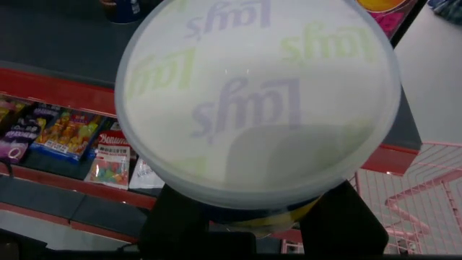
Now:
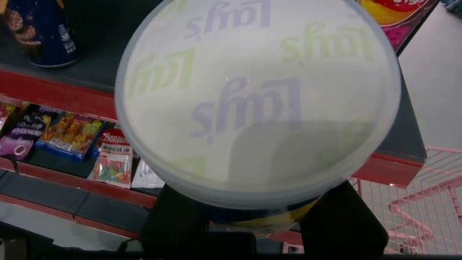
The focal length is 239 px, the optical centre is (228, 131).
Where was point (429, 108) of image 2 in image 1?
[421, 107]
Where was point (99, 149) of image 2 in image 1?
[96, 150]
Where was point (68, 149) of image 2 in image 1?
[64, 151]
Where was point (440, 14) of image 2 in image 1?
[429, 16]
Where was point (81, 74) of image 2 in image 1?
[80, 70]
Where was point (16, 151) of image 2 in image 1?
[10, 154]
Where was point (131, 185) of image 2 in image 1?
[129, 186]
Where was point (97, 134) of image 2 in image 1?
[94, 136]
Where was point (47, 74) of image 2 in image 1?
[45, 70]
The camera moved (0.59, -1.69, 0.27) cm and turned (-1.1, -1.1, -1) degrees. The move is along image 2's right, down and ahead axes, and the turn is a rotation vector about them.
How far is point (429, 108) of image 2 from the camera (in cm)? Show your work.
Match in image 1: (421, 107)
Lens distortion: small
Without the rotation = (421, 107) rotated by (1.1, 1.1, 1) degrees = (430, 105)
Shift in y = 105 − 108 = -3 px, too small to triangulate
Depth by eye ≈ 162.5 cm
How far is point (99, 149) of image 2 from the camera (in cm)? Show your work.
Match in image 1: (96, 150)
Lens distortion: small
Without the rotation = (96, 150) rotated by (1.1, 1.1, 1) degrees = (102, 143)
Shift in y = 143 − 149 = -6 px, too small to triangulate
Depth by eye ≈ 69.9 cm
